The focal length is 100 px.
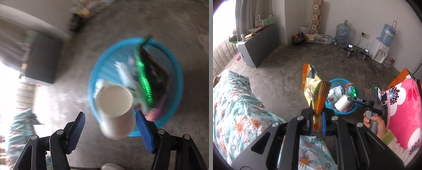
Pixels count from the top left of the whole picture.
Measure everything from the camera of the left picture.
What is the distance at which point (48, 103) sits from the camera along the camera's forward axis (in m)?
1.083

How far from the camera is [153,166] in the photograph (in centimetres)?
3.9

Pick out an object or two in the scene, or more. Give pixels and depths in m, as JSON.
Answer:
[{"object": "blue basket", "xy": [175, 73], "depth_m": 0.157}, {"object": "white paper cup", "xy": [116, 108], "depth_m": 0.093}]

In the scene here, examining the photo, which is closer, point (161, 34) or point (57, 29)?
point (161, 34)

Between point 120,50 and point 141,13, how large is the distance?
515 millimetres

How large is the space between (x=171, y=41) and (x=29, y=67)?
1.257 meters

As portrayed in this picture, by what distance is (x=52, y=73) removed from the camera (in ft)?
3.520

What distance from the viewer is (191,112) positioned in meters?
0.243

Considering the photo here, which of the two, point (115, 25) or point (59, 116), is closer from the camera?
point (115, 25)

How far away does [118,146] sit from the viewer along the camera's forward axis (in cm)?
40.6

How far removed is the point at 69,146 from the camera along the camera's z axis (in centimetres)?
6.3

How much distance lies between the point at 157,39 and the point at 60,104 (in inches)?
36.17

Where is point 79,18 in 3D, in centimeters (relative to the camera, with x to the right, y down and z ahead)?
(-29.4, -76.4, 89.2)

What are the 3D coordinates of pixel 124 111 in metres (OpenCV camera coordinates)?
(0.019, 0.025, 0.089)

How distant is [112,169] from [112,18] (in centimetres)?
105.3

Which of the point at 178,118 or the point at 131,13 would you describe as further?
the point at 131,13

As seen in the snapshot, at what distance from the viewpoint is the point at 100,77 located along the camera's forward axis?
0.304m

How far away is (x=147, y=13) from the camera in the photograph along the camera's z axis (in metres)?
0.471
